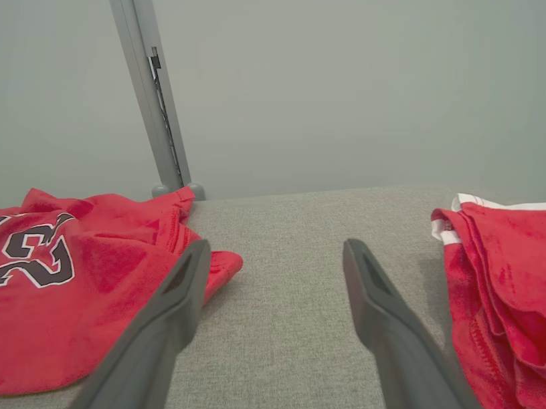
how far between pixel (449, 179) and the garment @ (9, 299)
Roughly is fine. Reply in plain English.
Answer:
The garment @ (9, 299) lies at a distance from pixel (449, 179) of about 75 centimeters.
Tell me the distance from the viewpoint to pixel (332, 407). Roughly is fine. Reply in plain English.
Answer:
From where the picture was taken, pixel (332, 407) is about 17 centimeters away.
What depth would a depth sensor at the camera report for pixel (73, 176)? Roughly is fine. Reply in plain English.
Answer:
From where the picture was taken, pixel (73, 176) is about 68 centimeters away.
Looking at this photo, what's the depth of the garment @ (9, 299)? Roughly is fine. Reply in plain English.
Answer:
Looking through the camera, the garment @ (9, 299) is about 24 centimeters away.
